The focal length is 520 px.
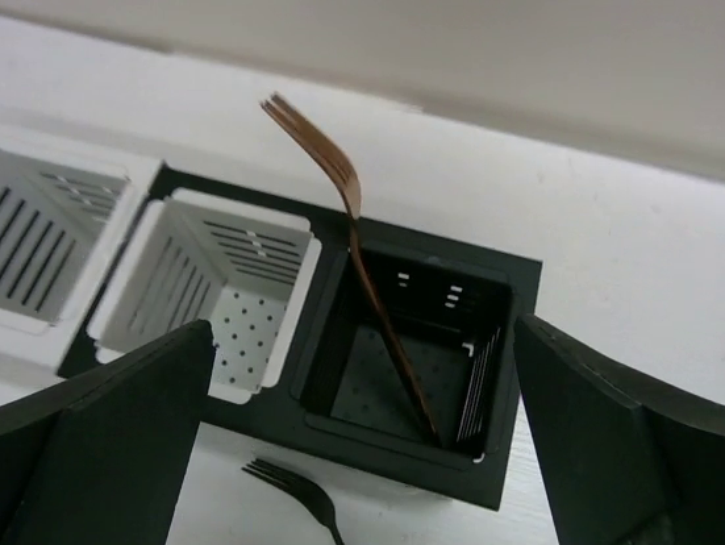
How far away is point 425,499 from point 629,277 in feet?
0.697

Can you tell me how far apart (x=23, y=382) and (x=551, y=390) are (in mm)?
365

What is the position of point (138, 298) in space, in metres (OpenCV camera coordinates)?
(-0.107, 0.012, 0.252)

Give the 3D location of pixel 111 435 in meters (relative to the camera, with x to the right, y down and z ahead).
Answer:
(-0.045, 0.029, 0.095)

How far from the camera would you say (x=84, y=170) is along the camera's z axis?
0.265 metres

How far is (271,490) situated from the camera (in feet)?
1.065

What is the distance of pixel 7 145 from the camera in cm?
27.2

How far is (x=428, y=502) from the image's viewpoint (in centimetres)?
31.8

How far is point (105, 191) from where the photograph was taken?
0.284 m

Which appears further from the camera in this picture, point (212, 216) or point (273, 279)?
point (273, 279)

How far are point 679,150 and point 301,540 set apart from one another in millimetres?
390

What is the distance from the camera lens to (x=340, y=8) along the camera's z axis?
36.0cm

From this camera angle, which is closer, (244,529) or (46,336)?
(46,336)

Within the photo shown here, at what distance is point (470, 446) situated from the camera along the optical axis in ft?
0.804

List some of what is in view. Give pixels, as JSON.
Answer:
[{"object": "black container", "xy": [484, 337]}, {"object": "copper fork", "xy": [398, 353]}]

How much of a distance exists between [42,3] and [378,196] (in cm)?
33.4

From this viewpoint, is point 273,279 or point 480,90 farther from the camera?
point 480,90

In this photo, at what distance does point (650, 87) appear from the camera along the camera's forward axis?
345mm
